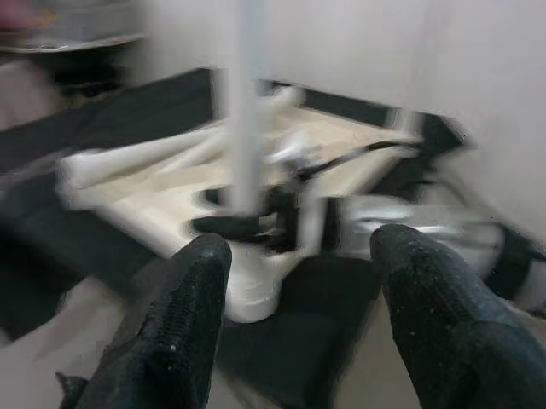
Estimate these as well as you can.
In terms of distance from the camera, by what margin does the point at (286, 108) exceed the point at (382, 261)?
705mm.

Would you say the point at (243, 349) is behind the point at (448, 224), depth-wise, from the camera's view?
Yes.

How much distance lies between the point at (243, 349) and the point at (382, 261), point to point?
313mm.

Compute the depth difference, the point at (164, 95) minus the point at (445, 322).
831mm.

